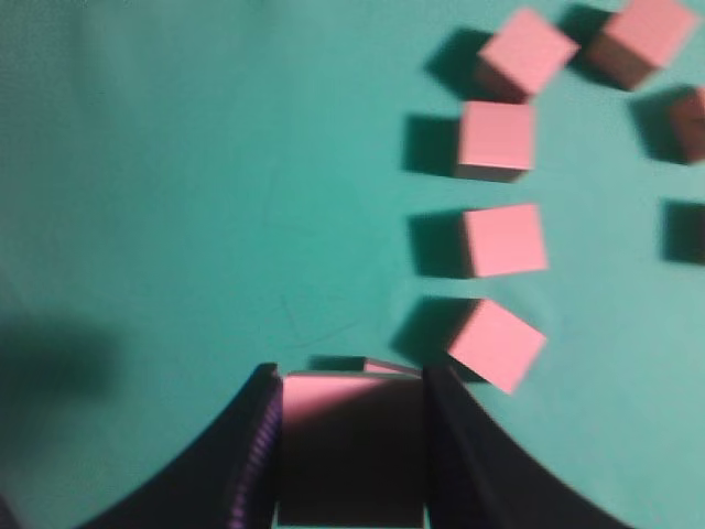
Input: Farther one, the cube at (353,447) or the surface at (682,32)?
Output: The surface at (682,32) is further.
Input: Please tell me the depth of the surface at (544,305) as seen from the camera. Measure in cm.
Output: 27 centimetres or so.
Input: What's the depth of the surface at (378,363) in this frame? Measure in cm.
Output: The camera is 26 centimetres from the surface at (378,363).
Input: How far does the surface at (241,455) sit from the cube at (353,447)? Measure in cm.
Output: I get 3 centimetres.
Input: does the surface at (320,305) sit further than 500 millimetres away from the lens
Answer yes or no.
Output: no
